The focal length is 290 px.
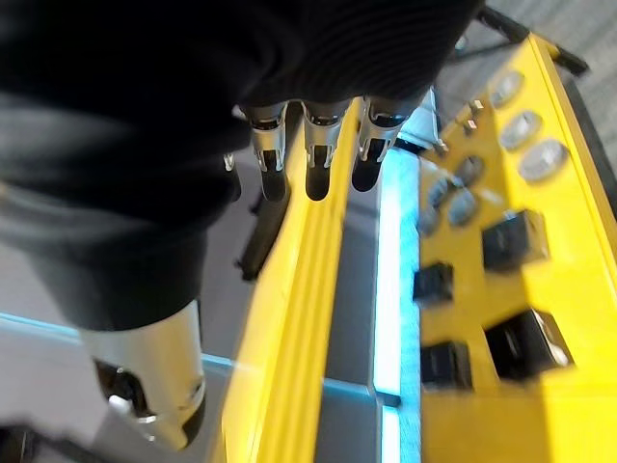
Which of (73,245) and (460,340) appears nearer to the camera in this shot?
(73,245)

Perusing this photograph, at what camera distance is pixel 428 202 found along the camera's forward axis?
894mm

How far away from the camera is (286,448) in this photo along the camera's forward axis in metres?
0.277

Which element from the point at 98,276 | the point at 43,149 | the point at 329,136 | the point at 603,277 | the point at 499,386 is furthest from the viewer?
the point at 499,386

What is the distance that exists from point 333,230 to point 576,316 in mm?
397

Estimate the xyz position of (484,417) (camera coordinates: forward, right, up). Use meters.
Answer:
(0.531, 0.341, -0.322)

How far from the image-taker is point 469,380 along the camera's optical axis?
583 mm

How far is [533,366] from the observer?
471 mm

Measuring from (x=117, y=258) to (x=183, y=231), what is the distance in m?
0.016

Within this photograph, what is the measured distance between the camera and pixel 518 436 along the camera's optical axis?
0.466 meters

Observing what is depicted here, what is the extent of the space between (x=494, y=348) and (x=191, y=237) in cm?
64.6

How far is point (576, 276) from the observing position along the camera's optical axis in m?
0.453

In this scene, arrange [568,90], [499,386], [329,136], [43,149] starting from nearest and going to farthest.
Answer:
[43,149], [329,136], [499,386], [568,90]

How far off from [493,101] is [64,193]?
940 millimetres

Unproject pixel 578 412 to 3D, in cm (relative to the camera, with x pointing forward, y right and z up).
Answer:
(39.8, 39.4, -24.0)

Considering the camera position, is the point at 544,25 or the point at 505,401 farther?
the point at 544,25

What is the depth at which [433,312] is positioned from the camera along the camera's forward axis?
29.18 inches

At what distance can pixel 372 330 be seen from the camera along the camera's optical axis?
1009 millimetres

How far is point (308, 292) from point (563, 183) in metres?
0.524

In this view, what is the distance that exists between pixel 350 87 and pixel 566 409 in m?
0.587

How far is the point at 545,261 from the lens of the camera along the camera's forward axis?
0.503m

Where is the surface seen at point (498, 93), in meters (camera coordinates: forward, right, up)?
(0.731, 0.505, 0.378)

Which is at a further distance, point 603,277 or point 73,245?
point 603,277
